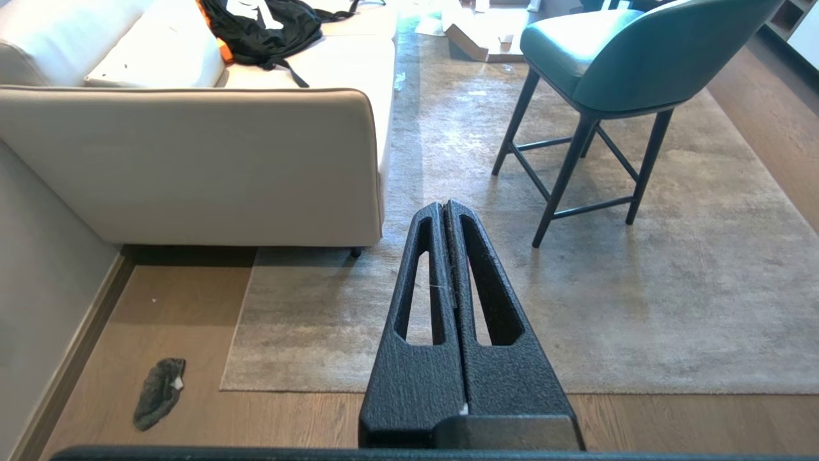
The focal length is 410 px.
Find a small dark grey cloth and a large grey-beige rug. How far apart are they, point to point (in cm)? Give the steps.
Small dark grey cloth: pixel (160, 392), depth ~ 110.9 cm
Large grey-beige rug: pixel (669, 301), depth ~ 129.2 cm
Difference across the image ~ 151.1 cm
Depth difference = 129.2 - 110.9 = 18.3 cm
Distance = sqrt(difference across the image**2 + depth difference**2) = sqrt(151.1**2 + 18.3**2) = 152.2 cm
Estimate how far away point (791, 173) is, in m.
1.67
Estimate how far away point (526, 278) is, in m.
1.33
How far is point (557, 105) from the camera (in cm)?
190.4
